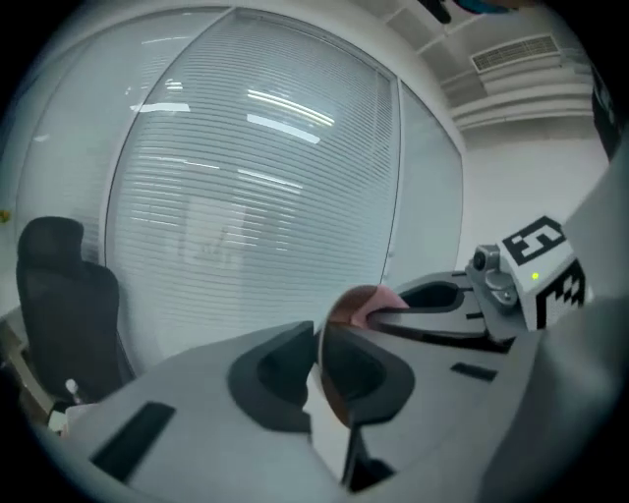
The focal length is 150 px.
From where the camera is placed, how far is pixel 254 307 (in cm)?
45.3

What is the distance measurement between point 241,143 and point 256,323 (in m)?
0.582

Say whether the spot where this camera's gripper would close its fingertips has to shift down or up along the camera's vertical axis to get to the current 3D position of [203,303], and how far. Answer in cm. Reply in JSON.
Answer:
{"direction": "down", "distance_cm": 11.3}

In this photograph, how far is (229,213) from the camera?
15.24 inches

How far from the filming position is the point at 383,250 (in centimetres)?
64.9

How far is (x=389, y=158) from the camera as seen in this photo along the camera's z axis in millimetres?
598

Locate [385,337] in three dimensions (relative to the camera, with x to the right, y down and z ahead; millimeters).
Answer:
(39, 49, 71)

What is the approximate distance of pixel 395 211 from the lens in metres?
0.631

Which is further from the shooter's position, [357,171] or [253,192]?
[357,171]

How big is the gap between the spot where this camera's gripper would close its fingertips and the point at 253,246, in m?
0.381

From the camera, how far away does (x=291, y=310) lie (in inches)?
20.01

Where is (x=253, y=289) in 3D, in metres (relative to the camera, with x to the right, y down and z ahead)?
(-0.200, 0.126, 0.446)

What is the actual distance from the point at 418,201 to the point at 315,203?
0.597 meters

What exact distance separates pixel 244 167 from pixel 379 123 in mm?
659

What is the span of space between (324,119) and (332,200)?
322 millimetres

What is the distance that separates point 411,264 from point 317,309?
1.837 feet

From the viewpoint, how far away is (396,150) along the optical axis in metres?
0.606

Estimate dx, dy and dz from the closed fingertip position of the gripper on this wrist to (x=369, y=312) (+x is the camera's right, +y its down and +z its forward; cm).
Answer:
(4.3, 0.6, 2.0)

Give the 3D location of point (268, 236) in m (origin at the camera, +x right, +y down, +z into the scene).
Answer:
(-0.144, -0.042, 0.444)

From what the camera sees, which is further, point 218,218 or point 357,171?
point 357,171

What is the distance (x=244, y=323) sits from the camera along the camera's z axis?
444 mm

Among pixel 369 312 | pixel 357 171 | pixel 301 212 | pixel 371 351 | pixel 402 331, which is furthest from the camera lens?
pixel 357 171

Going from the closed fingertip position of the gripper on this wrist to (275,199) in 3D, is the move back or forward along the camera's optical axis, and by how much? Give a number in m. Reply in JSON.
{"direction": "forward", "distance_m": 0.325}

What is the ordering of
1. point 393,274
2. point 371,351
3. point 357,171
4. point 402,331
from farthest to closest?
1. point 393,274
2. point 357,171
3. point 402,331
4. point 371,351

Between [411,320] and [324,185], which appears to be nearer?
[411,320]

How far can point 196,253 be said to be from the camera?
14.26 inches

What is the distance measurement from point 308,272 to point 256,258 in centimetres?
18.3
